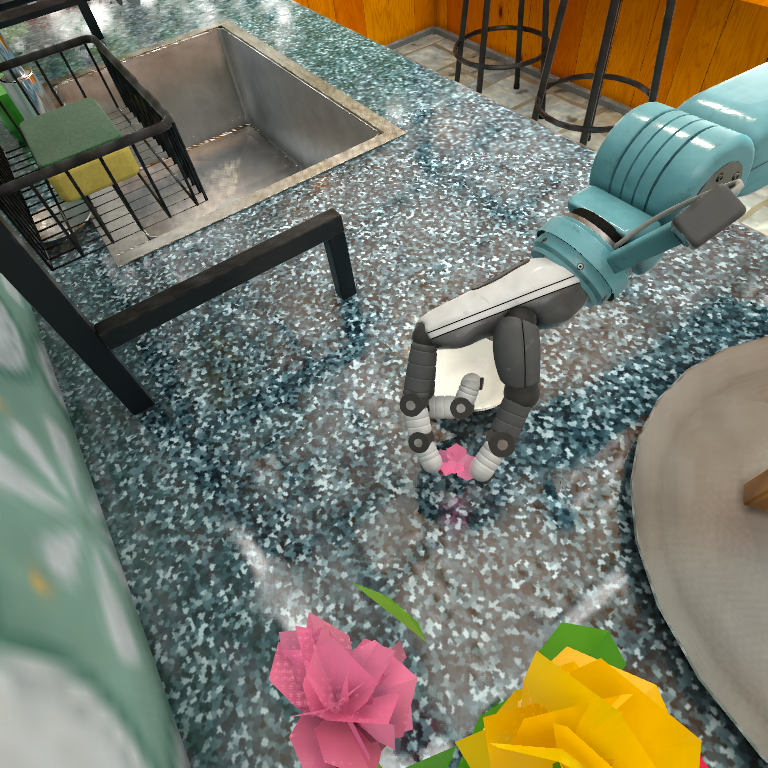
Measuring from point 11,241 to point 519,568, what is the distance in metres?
0.378

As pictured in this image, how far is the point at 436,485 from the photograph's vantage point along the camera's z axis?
1.243 ft

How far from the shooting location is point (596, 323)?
0.454 m

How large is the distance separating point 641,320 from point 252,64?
2.822 ft

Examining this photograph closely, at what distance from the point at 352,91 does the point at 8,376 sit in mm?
628

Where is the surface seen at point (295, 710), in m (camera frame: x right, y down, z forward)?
(-0.053, 0.195, 0.304)

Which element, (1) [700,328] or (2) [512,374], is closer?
(2) [512,374]

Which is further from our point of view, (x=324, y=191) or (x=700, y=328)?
(x=324, y=191)

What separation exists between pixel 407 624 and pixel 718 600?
241 mm

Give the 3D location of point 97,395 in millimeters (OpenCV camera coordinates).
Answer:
(-262, 11, 465)

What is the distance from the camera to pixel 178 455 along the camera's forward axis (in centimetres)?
41.8

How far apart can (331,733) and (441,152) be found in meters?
0.634

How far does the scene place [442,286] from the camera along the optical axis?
0.501 metres

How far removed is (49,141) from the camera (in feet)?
1.306

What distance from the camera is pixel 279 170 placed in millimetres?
1001

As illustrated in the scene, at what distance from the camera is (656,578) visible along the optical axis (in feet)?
1.024

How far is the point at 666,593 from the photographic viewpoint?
309 mm

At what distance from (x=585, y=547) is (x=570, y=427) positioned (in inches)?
3.70

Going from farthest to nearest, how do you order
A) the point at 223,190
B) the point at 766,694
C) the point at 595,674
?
the point at 223,190, the point at 766,694, the point at 595,674

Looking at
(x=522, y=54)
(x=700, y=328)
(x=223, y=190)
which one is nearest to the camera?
(x=700, y=328)

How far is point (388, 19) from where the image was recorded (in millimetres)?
2637

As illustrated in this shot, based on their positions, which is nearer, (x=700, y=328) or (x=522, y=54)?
(x=700, y=328)

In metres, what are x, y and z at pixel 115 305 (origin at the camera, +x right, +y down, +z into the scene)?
(-0.283, -0.083, 0.535)
